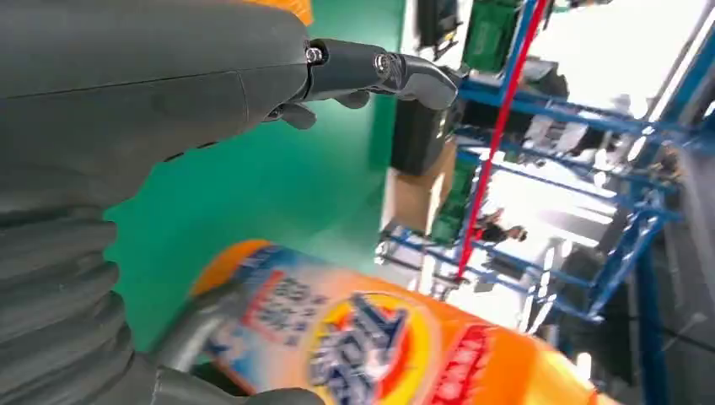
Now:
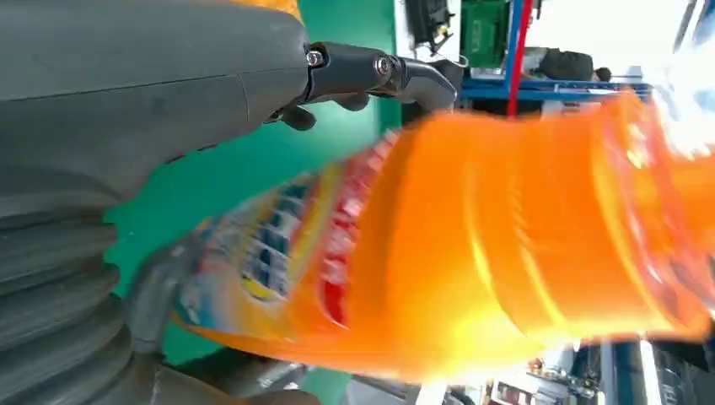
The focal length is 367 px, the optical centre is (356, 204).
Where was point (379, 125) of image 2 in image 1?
[372, 123]
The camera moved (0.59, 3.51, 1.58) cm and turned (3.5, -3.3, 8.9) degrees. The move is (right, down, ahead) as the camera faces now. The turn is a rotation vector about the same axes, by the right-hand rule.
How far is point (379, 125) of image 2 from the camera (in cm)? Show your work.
Same point in image 1: (372, 123)
Lens distortion: small
With the camera's turn undone = (372, 123) rotated by (-3.5, 3.3, -8.9) degrees = (382, 143)
Disparity in y = 143 - 125 = 18 px
Pixels from centre = 143 - 204 = -61 px
Depth = (focal length * move down - pixels from centre * move ahead) / disparity = (367 * 3.51 - (-61) * 1.58) / 18 = (1288.17 - (-96.38)) / 18 = 1384.55 / 18 = 76.9 cm
